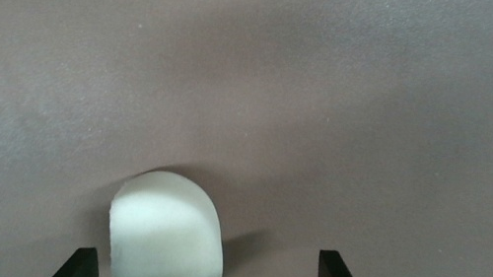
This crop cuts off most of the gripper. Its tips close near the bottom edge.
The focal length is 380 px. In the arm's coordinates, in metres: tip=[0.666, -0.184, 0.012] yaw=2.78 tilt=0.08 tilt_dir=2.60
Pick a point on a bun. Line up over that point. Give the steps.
Bun: pixel (166, 258)
Going straight down, the gripper lands at: (207, 272)
Error right in the picture ≈ -0.016 m
Error up in the picture ≈ 0.014 m
Picture right, in the arm's axes = (cos(yaw), sin(yaw)) = (cos(2.78), sin(2.78)) = (-0.935, 0.354)
Picture up, in the arm's axes = (-sin(yaw), cos(yaw)) = (-0.354, -0.935)
Move = error right × picture right + error up × picture up = -0.016 × (-0.935, 0.354) + 0.014 × (-0.354, -0.935) = (0.010, -0.019) m
Target = tip + move = (0.666, -0.184) + (0.010, -0.019) = (0.676, -0.203) m
Distance to move = √(0.010² + (-0.019)²) = 0.021 m
Lined up before moving (within 0.02 m)? 0.021 ≥ 0.02, so no
